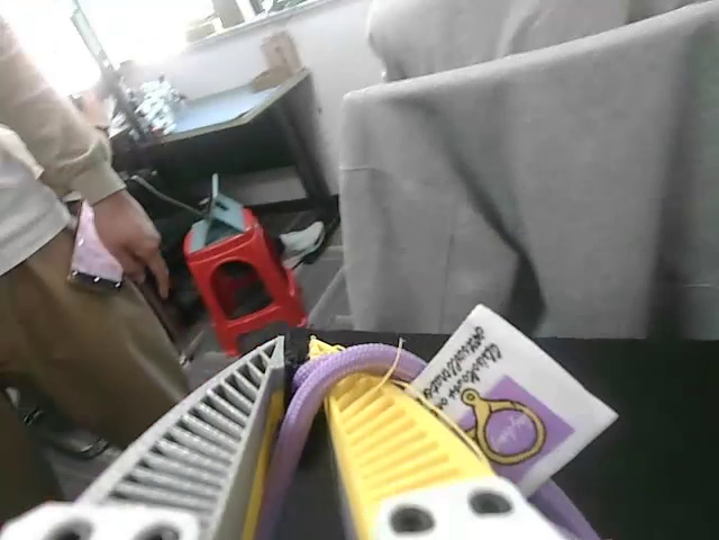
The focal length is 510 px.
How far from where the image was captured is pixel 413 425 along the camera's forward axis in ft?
0.317

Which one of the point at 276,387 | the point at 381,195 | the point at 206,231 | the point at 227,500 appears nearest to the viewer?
the point at 227,500

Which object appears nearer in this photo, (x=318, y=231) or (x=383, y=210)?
(x=383, y=210)

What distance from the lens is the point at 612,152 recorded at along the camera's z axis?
0.457 metres

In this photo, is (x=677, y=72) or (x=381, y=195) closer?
(x=677, y=72)

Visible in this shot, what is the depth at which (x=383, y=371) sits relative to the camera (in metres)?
0.117

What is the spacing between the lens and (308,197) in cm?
260.0

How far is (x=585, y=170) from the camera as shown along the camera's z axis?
0.477 meters

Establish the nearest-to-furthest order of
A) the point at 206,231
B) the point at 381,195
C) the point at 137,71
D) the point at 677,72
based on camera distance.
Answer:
the point at 677,72, the point at 381,195, the point at 206,231, the point at 137,71

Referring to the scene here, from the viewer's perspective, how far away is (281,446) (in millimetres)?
111

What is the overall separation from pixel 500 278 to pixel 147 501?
562 millimetres

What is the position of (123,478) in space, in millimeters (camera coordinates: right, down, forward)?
(-36, 35, 83)

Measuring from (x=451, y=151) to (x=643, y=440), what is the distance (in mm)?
311

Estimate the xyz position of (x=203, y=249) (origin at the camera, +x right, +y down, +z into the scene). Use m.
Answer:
(-0.482, -0.050, 1.730)

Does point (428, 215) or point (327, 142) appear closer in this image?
point (428, 215)

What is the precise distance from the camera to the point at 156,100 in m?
2.306

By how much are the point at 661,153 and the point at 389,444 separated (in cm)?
45.8

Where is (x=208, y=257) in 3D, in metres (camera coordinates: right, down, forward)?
(-0.469, -0.023, 1.738)

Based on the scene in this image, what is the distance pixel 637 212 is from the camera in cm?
48.2

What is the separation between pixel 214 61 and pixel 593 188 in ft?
7.725

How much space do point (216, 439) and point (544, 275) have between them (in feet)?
1.737

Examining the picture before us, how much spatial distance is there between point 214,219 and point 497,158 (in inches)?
59.53

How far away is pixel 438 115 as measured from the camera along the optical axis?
50.4 centimetres
